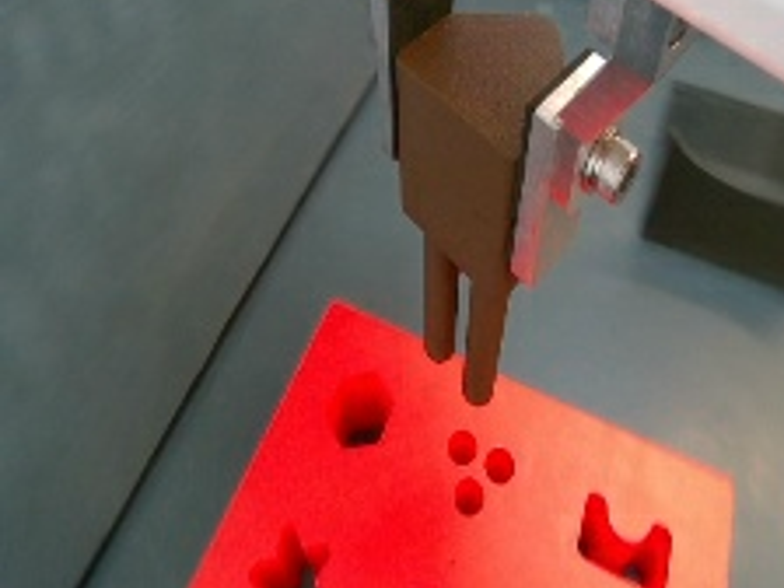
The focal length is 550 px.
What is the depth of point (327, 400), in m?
0.295
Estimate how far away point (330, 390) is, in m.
0.298
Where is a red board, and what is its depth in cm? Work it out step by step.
Location: (575, 565)
Edges: (225, 521), (729, 521)
Size in the image = 729 - 225 = 504 px
Actual size: about 24.5 cm
Distance = focal length * actual size / size in the image = 550 * 24.5 / 504 = 26.7 cm
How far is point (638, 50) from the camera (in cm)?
9.7
